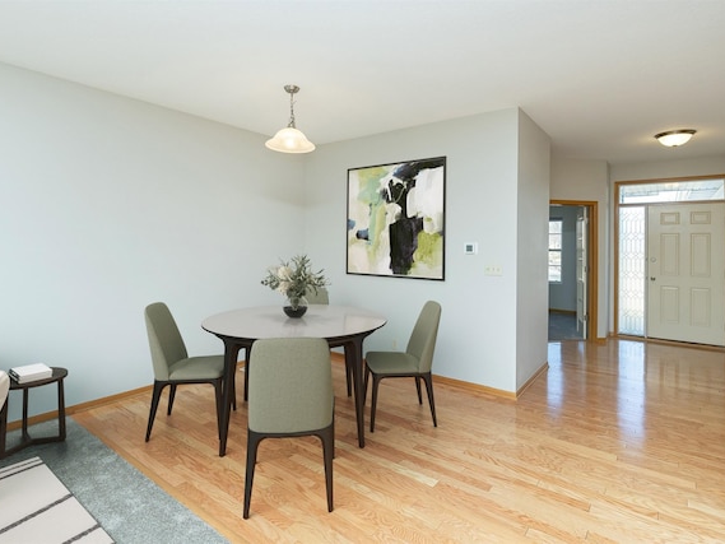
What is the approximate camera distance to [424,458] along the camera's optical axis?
2.63 meters

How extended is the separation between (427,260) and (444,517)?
251 cm

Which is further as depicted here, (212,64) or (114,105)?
(114,105)

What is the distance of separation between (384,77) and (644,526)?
9.92ft

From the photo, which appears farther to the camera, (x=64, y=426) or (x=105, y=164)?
(x=105, y=164)

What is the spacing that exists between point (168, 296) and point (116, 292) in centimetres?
45

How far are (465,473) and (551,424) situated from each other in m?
1.06

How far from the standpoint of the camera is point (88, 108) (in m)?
3.34

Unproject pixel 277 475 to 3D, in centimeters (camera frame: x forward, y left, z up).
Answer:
(244, 49, -117)

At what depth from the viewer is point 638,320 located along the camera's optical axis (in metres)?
6.07

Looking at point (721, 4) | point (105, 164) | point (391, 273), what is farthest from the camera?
point (391, 273)

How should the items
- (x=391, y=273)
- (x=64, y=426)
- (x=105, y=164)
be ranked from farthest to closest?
(x=391, y=273)
(x=105, y=164)
(x=64, y=426)

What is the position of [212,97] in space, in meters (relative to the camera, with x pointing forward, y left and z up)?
(3.50, 1.23, 1.43)

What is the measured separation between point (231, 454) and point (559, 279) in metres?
7.69

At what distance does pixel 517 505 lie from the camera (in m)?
2.15

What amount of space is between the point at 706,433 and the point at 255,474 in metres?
3.10

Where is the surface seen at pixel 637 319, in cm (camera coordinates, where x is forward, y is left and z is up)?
(608, -401, -69)

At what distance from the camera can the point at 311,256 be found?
5.20m

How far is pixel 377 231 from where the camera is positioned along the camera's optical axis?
4.54 m

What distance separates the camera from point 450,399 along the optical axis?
368 cm

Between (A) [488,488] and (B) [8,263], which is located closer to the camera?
(A) [488,488]

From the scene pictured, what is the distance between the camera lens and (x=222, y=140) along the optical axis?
4.28m

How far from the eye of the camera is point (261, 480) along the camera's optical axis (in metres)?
2.38
